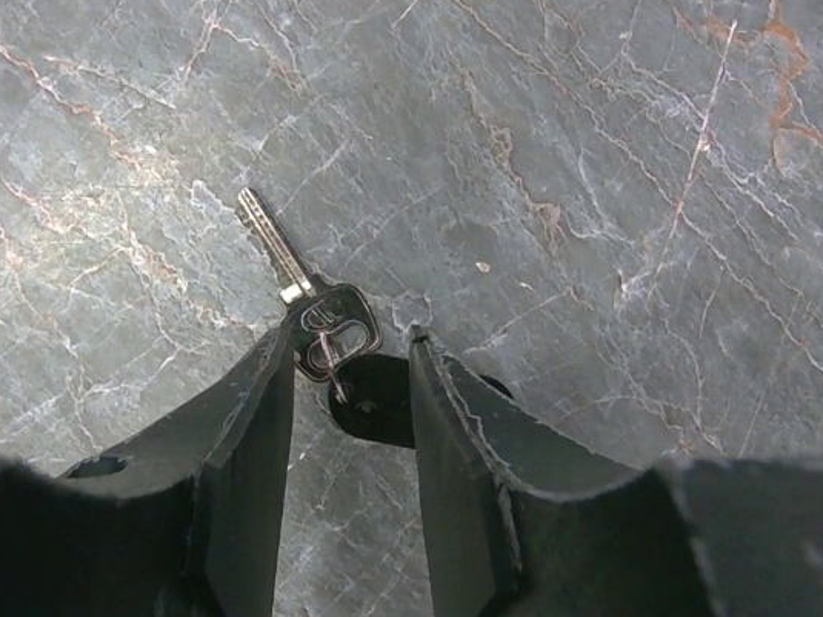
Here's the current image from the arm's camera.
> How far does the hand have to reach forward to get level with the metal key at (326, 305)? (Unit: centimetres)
1.8
